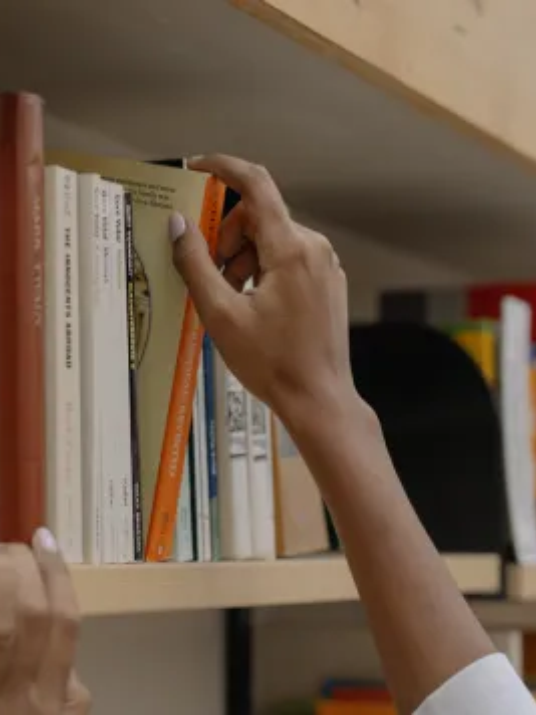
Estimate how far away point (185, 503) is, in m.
1.037
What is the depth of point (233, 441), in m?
1.083
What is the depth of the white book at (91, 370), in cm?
93.9
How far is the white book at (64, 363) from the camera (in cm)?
91.5
